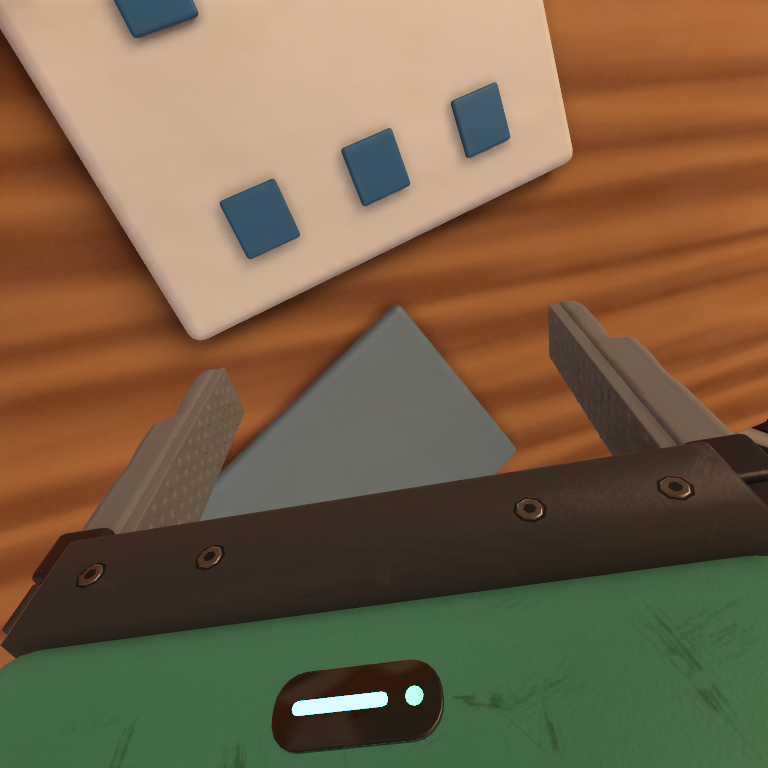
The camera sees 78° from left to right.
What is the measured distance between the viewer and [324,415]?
247 millimetres

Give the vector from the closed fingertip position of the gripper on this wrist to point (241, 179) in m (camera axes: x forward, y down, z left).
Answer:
(0.034, -0.078, 0.061)

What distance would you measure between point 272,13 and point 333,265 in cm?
9.9

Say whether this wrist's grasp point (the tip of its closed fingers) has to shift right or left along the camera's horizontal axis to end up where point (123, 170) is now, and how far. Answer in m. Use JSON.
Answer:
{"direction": "left", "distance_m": 0.102}

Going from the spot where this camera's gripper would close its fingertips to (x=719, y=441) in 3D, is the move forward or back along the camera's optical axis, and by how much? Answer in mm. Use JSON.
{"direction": "back", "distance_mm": 77}

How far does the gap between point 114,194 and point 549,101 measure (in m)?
0.207

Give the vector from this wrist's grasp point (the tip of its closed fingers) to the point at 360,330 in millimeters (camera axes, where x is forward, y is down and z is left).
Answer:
(84, -20, 13)

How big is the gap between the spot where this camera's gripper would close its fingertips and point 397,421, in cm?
10.3

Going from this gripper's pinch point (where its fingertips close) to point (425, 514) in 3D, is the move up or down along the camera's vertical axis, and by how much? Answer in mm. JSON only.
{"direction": "down", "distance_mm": 28}

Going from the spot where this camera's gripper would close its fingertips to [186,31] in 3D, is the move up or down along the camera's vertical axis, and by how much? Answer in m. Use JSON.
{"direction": "up", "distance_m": 0.125}

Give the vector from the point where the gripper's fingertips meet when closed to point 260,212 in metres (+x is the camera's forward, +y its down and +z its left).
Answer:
(0.037, -0.066, 0.054)

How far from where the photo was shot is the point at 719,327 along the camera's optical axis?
0.345 metres

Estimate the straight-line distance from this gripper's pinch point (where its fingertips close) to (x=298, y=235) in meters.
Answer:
0.084

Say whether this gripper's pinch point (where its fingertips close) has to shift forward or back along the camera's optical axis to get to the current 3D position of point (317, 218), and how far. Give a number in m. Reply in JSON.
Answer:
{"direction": "forward", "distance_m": 0.049}

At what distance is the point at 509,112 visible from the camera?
231 millimetres

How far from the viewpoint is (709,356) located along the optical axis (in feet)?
1.148

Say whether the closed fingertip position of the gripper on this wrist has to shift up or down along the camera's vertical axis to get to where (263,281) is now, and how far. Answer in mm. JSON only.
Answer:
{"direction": "up", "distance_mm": 39}

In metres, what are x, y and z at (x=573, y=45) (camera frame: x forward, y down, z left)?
(0.245, -0.176, -0.099)

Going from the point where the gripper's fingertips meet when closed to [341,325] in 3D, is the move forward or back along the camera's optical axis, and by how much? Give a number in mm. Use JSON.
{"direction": "forward", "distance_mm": 80}

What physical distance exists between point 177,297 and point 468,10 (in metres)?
0.182
